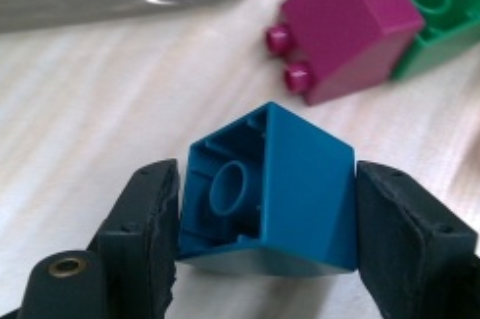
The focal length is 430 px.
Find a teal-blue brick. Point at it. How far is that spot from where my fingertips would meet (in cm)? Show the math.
Where the fingertips would meet: pixel (266, 202), depth: about 11.4 cm
Teal-blue brick: pixel (277, 194), depth: about 8.4 cm
Forward = object depth - fingertip depth = 8.4 - 11.4 = -3.0 cm
Right of the fingertips: about 0.0 cm
Down from the fingertips: about -0.3 cm
Distance = sqrt(forward^2 + right^2 + down^2) = sqrt((-3.0)^2 + 0.0^2 + (-0.3)^2) = 3.0 cm
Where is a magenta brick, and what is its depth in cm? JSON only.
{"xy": [349, 22], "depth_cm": 12.3}
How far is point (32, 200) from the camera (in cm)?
12.6
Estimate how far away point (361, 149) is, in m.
0.138
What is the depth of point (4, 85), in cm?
14.0
